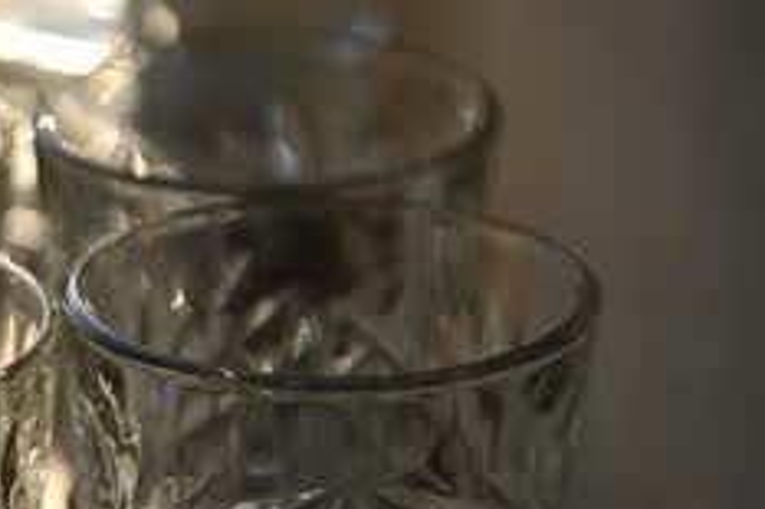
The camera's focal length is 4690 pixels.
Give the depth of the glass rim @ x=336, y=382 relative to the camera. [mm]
approximately 734 mm
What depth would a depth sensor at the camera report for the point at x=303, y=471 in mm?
approximately 755 mm
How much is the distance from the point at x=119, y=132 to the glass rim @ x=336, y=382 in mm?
approximately 173 mm
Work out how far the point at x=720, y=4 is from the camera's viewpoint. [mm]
approximately 800 mm
